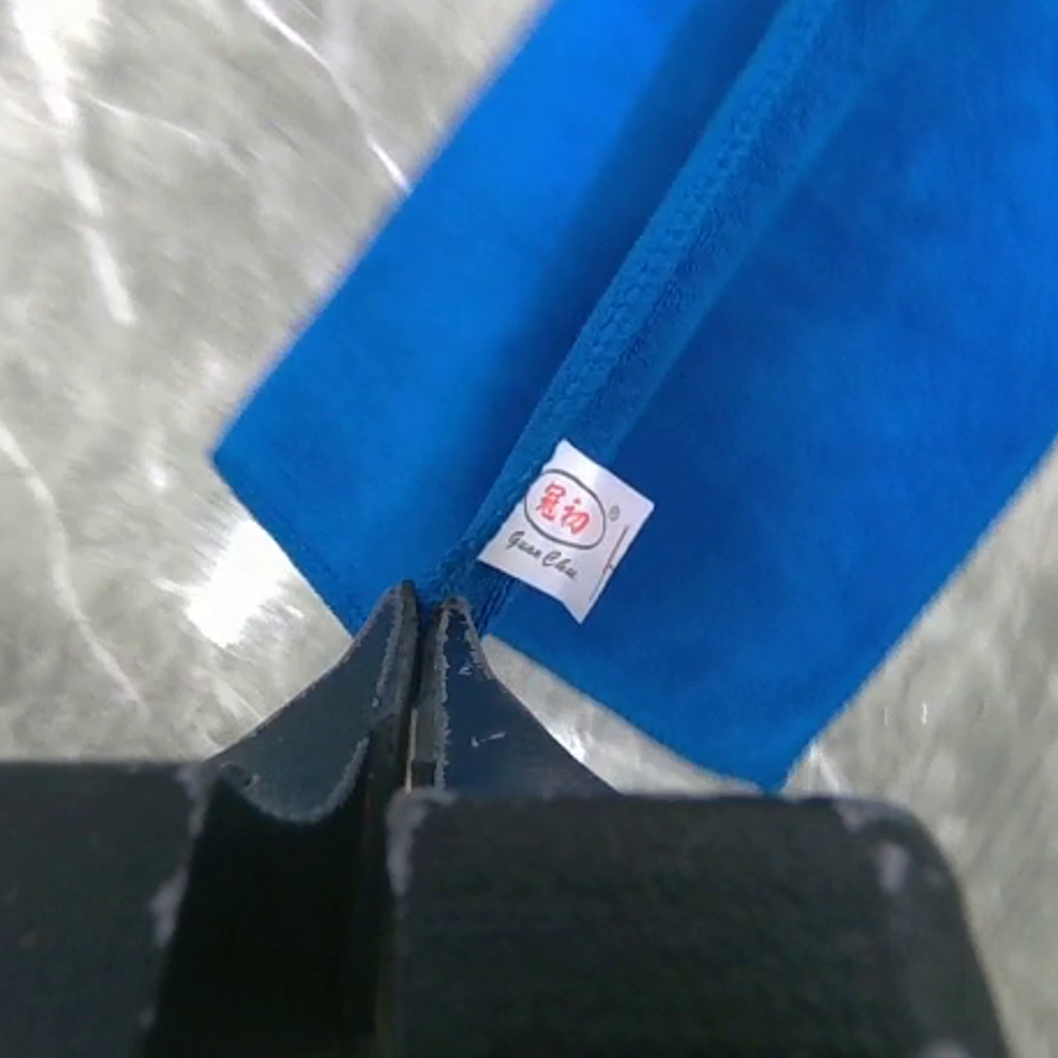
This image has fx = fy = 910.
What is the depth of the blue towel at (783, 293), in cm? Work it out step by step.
Actual size ≈ 17.1 cm
Opposite edges: (497, 78), (1023, 474)
Size in the image = √((1023 - 497)² + (474 - 78)²) = 658 px
Distance = focal length · actual size / size in the image = 910 · 17.1 / 658 = 23.6 cm
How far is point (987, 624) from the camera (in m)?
0.243
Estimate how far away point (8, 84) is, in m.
0.228
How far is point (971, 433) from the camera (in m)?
0.235
